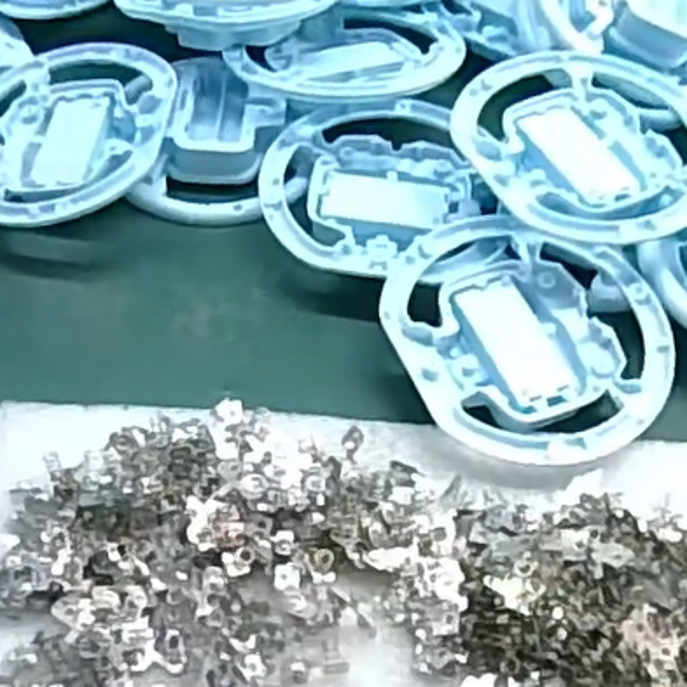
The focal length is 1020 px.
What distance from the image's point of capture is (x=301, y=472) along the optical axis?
342 millimetres

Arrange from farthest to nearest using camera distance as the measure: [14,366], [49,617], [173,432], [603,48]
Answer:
[603,48] → [14,366] → [173,432] → [49,617]

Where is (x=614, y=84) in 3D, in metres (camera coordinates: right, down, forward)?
(0.115, -0.110, 0.446)

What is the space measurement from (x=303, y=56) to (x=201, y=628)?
27.3cm

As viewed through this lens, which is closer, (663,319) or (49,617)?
(49,617)

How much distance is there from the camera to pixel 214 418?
356mm

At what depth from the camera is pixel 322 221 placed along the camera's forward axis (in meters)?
0.42

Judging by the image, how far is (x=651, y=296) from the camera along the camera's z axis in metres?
0.40

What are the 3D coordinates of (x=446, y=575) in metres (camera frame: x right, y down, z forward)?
(0.033, 0.074, 0.326)

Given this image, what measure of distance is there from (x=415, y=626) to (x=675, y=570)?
0.285 feet

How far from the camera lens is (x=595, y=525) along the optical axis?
1.107ft

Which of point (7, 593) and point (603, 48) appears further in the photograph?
point (603, 48)

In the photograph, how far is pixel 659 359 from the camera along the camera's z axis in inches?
15.01

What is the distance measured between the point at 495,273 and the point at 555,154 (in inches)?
2.41

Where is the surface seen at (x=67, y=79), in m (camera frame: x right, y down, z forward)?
(-0.126, -0.120, 0.460)

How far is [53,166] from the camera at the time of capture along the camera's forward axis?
430 mm

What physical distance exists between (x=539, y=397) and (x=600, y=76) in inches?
6.23

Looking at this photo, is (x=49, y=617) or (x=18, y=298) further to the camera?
(x=18, y=298)

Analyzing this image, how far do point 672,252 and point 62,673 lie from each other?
0.910ft

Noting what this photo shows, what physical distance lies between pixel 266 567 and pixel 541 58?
0.827 feet

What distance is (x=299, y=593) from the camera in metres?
0.32

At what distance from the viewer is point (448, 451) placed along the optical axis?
365mm

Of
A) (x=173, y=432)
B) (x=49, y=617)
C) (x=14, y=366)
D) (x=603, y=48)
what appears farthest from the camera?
(x=603, y=48)
